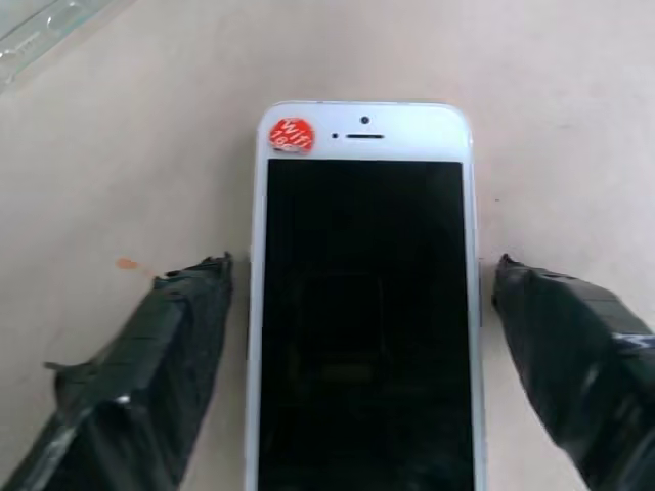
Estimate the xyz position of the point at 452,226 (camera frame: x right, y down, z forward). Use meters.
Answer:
(0.031, -0.004, 0.096)

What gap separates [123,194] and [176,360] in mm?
64

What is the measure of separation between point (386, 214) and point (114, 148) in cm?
7.8

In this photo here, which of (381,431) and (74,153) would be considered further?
(74,153)

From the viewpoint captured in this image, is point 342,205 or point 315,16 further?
point 315,16

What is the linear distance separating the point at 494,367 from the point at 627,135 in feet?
0.254

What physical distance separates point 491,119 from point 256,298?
8.5 cm

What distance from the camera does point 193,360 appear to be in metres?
0.073

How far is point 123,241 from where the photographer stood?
0.107m

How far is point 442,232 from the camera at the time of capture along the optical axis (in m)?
0.096

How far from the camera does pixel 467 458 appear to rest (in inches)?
3.39

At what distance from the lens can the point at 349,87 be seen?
0.393 ft

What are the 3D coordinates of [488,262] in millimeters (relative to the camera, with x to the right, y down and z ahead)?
(45, 5, 109)

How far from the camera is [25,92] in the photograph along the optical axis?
0.116 meters

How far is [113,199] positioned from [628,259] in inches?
5.51

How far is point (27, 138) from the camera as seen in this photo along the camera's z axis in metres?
0.113

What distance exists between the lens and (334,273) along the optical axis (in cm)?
9.4

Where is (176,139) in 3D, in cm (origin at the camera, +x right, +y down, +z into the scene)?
(-4.2, -3.0, 11.4)

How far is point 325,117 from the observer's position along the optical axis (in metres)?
0.106

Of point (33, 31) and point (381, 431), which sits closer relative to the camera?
point (381, 431)

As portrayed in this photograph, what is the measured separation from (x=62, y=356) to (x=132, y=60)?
8.5 centimetres
